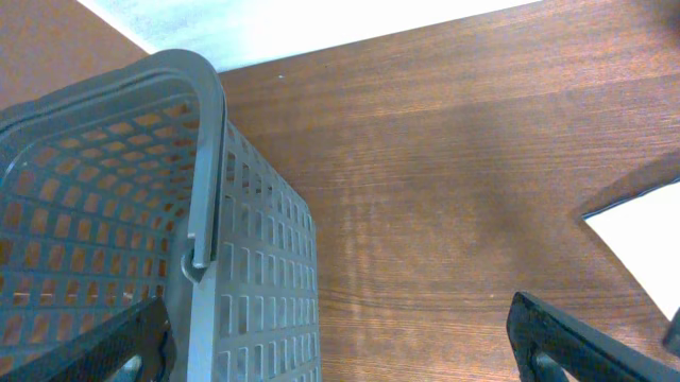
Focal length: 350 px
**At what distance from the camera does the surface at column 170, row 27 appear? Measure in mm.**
574 millimetres

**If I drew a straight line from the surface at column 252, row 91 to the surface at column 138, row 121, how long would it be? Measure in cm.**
30.9 centimetres

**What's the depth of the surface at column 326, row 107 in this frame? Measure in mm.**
555 millimetres

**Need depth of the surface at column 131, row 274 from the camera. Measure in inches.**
18.3 inches

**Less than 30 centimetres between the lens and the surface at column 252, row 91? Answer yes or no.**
no

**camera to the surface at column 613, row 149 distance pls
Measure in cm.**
39.5 centimetres

